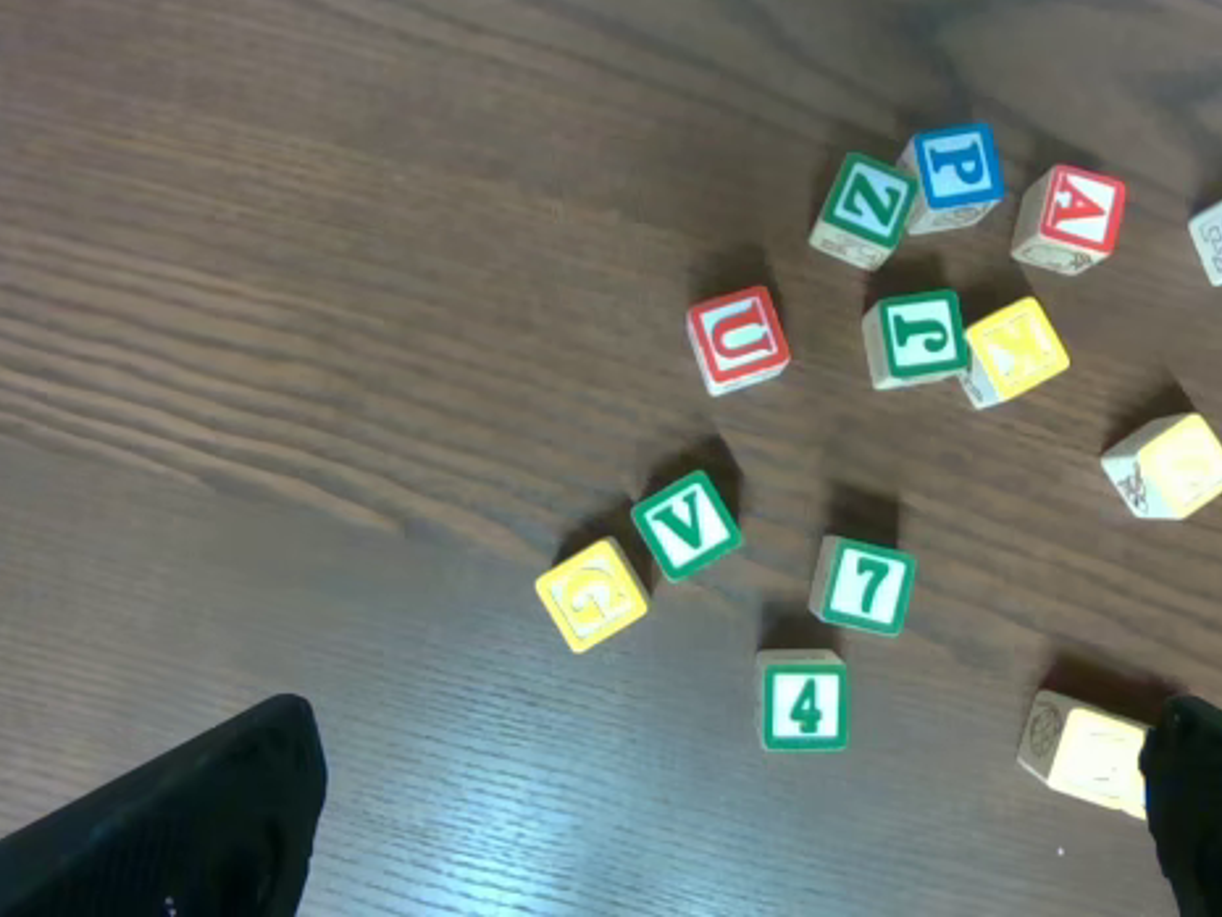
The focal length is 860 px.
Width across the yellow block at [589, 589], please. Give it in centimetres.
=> 3.2 centimeters.
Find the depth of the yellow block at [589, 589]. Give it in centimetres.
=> 30.0 centimeters.
